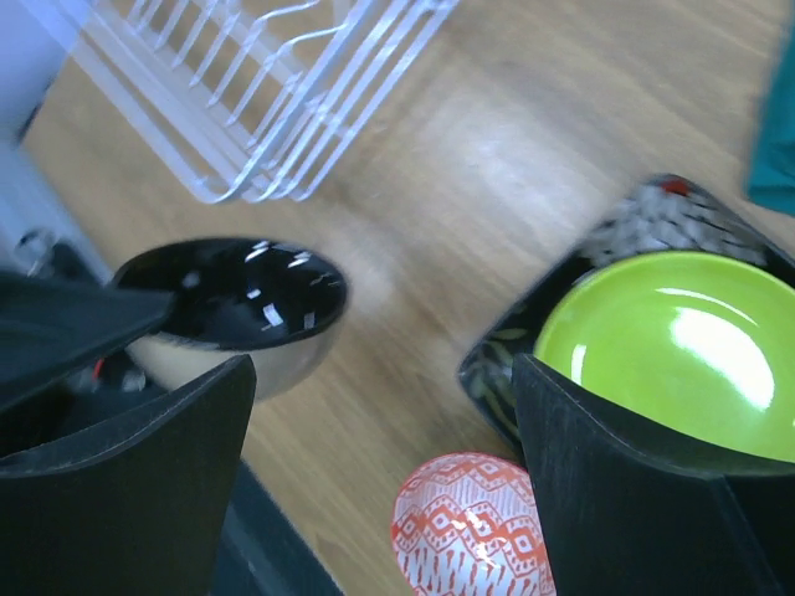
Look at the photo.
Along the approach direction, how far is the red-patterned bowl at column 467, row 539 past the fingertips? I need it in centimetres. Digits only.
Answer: 1.3
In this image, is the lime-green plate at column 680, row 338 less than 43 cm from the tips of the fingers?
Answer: Yes
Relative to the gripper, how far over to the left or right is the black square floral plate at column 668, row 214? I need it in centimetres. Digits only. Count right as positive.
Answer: 16.8
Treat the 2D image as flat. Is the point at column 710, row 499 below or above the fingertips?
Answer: Below
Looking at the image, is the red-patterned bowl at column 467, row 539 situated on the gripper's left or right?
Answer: right
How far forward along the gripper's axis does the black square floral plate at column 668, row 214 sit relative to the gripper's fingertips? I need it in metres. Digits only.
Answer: 0.144
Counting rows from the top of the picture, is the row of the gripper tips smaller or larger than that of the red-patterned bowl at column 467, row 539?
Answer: Smaller
